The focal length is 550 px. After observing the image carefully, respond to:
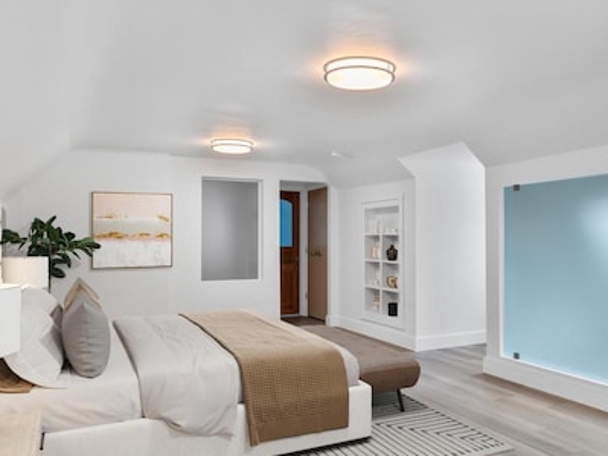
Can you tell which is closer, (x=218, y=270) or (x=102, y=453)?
(x=102, y=453)

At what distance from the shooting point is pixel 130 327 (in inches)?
163

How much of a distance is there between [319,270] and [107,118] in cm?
444

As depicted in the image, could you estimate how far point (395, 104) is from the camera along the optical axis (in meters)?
4.18

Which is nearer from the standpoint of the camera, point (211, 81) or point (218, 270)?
point (211, 81)

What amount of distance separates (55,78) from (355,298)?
5.28m

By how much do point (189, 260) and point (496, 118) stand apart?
4.21m

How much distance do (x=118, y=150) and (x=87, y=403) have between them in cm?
417

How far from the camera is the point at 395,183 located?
21.7 ft

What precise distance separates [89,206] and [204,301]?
1798mm

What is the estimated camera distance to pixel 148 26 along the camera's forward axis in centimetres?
268

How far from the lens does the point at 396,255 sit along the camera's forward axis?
22.2ft

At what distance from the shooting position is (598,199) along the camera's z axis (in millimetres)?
4090

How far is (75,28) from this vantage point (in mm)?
2439

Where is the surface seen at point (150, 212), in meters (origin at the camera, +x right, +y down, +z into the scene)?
(-1.83, -0.18, 6.72)

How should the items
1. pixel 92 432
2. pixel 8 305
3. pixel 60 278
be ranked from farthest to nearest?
pixel 60 278, pixel 92 432, pixel 8 305

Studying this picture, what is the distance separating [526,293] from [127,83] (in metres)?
3.69

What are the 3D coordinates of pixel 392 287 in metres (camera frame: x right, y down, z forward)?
(1.13, 0.75, 6.82)

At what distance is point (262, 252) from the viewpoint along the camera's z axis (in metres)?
7.44

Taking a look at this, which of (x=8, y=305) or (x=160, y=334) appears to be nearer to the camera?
(x=8, y=305)

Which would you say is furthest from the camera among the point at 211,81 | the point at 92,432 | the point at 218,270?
the point at 218,270

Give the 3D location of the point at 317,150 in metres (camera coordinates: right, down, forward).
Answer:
(0.17, -0.90, 6.35)

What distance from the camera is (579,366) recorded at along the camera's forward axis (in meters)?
4.21
